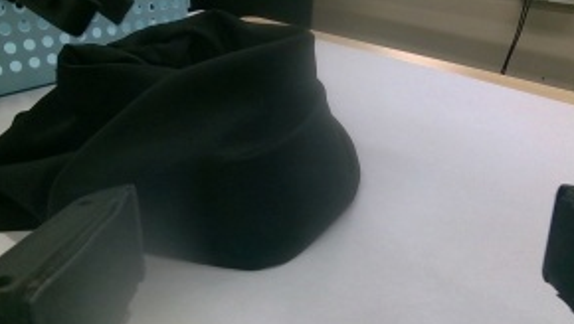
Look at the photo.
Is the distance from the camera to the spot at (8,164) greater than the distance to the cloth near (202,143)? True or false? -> True
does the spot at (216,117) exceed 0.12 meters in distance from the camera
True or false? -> True
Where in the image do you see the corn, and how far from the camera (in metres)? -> No corn in view, so I can't say.
